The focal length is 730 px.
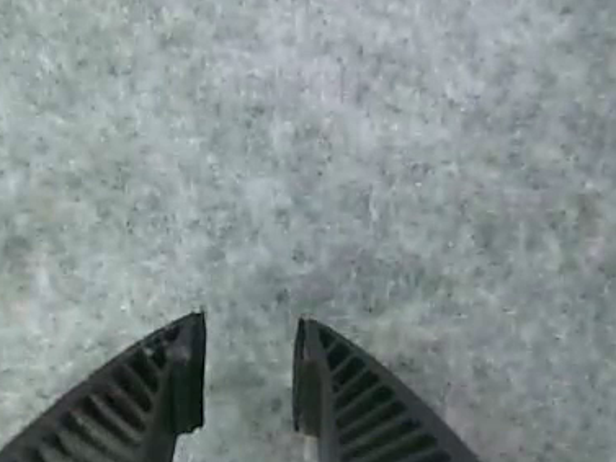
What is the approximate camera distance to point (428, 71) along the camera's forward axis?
15.2cm

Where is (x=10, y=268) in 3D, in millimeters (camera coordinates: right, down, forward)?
(-60, 8, 146)

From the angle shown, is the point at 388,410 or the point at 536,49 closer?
the point at 388,410

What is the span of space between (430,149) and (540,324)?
40mm

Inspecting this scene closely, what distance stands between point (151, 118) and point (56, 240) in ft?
0.10

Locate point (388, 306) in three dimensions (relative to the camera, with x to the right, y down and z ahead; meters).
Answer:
(0.016, 0.015, 0.145)

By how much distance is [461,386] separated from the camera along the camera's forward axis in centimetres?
14.3

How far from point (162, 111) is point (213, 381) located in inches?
2.19

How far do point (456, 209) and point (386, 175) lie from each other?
1.6 cm

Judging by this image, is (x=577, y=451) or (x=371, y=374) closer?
(x=371, y=374)

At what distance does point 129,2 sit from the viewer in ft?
0.50

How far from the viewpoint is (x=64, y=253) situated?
0.480 ft

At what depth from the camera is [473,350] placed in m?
0.14

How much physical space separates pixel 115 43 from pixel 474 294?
0.295 ft

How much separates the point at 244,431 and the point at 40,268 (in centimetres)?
5.2

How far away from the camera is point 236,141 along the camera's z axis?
0.492 feet

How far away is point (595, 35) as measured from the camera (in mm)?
153

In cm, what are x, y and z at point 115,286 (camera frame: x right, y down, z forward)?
(-3.8, 1.1, 14.6)

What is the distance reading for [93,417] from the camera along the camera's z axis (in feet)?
0.34

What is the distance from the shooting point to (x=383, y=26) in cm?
15.3

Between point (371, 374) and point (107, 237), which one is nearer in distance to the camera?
point (371, 374)
